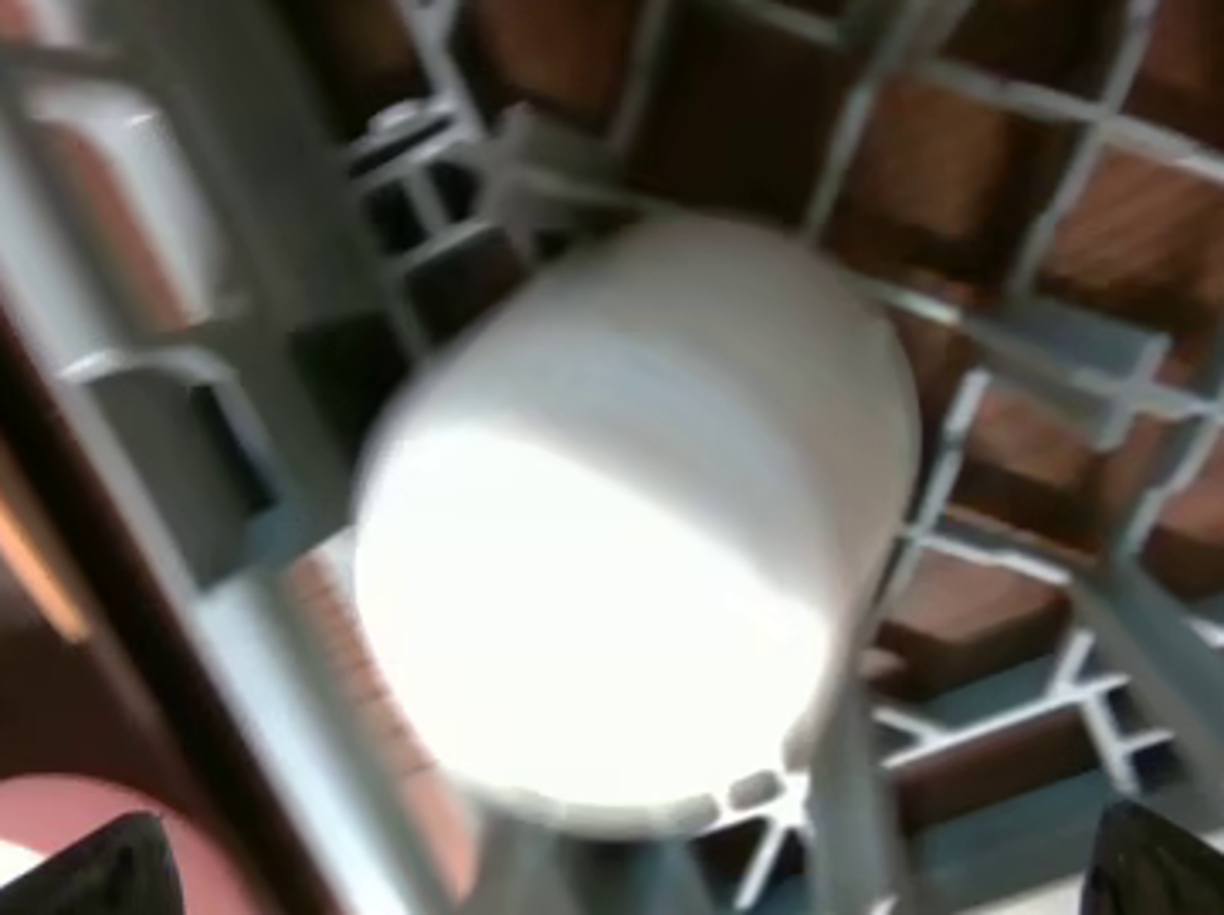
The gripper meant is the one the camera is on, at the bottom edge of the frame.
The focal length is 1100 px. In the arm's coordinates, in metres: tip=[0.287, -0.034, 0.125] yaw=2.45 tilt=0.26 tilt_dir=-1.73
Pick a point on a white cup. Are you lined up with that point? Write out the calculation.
White cup: pixel (632, 496)
Going straight down, the gripper lands at: (655, 726)
Offset right in the picture ≈ -0.004 m
Offset up in the picture ≈ 0.028 m
Picture right, in the arm's axes = (cos(yaw), sin(yaw)) = (cos(2.45), sin(2.45)) = (-0.770, 0.638)
Picture up, in the arm's axes = (-sin(yaw), cos(yaw)) = (-0.638, -0.770)
Move = offset right × picture right + offset up × picture up = -0.004 × (-0.770, 0.638) + 0.028 × (-0.638, -0.770) = (-0.015, -0.024) m
New position = tip + move = (0.287, -0.034) + (-0.015, -0.024) = (0.272, -0.058) m
Length of the move = √((-0.015)² + (-0.024)²) = 0.028 m
Lined up (within 0.02 m)? 0.028 ≥ 0.02, so no
